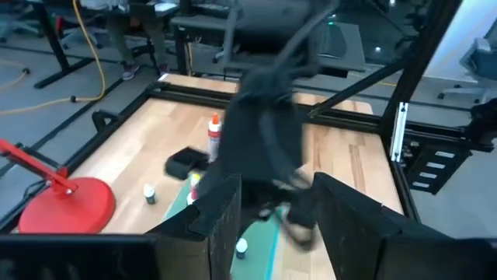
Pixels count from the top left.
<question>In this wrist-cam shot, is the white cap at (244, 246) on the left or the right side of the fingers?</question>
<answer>left</answer>
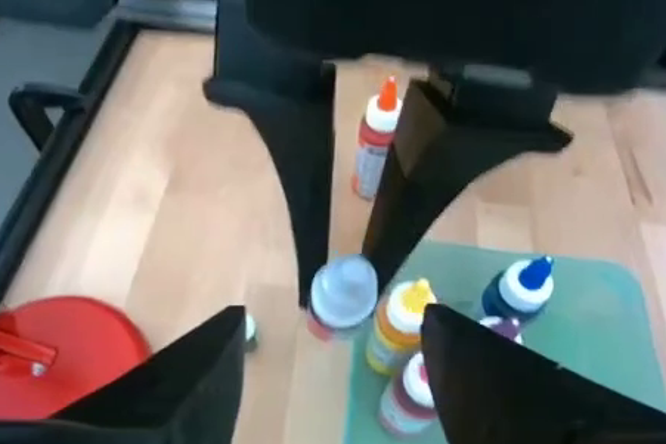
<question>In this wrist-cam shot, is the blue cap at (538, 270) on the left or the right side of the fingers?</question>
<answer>right</answer>
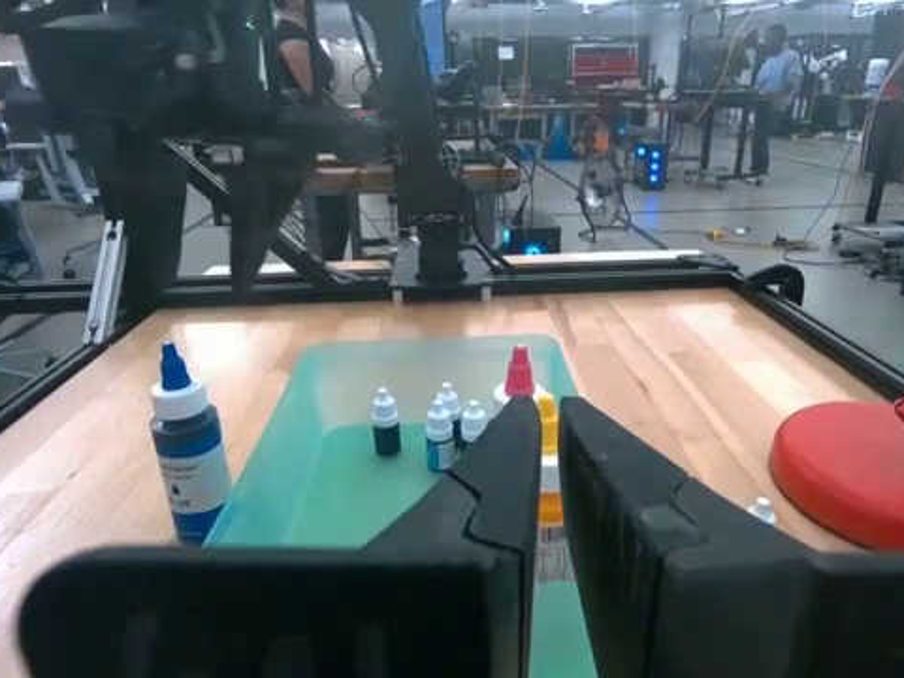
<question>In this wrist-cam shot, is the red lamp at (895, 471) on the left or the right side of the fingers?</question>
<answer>right</answer>
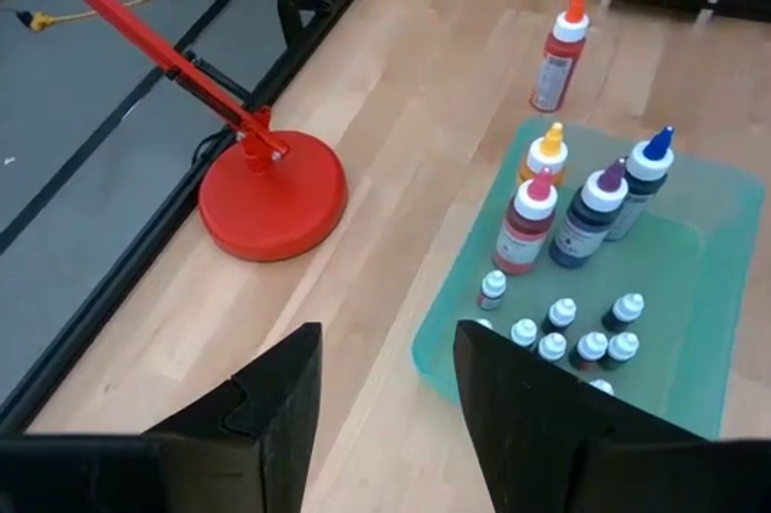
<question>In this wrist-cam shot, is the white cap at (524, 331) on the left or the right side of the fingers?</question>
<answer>right</answer>
